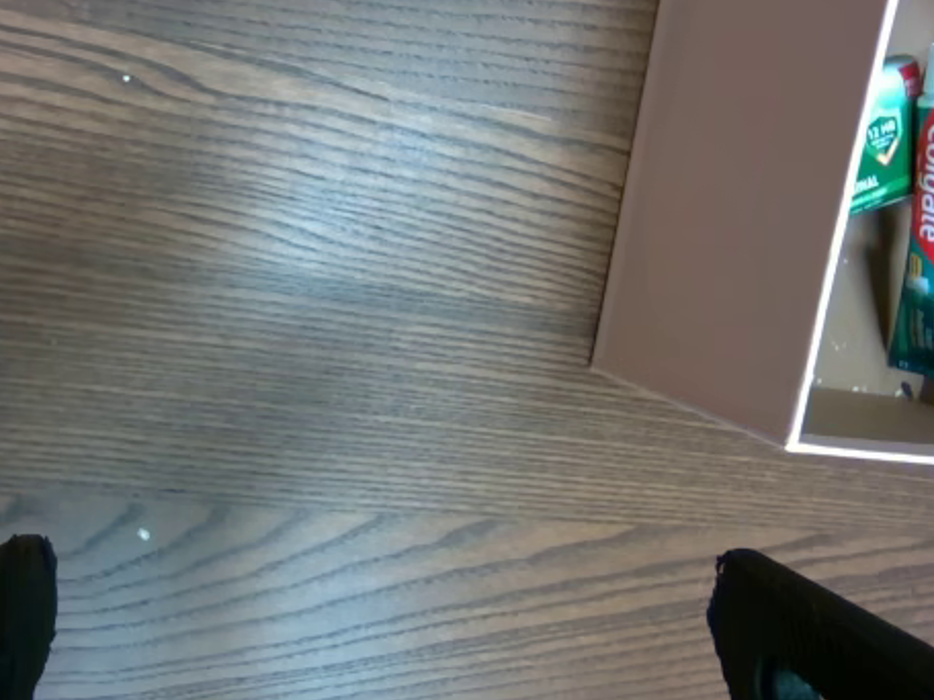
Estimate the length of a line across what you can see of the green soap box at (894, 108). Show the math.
True size ~ 5.9 cm
Edges: (880, 205), (902, 55)
Size in the image = sqrt((902 - 880)**2 + (205 - 55)**2) = 152 px
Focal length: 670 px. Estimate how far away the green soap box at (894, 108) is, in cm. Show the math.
Distance from the camera = focal length * true size / size in the image = 670 * 5.9 / 152 = 26.0 cm
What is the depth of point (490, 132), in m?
0.251
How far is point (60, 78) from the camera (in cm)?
21.3
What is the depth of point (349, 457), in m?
0.259
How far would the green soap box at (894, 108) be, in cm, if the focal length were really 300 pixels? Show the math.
Distance from the camera = focal length * true size / size in the image = 300 * 5.9 / 152 = 11.6 cm
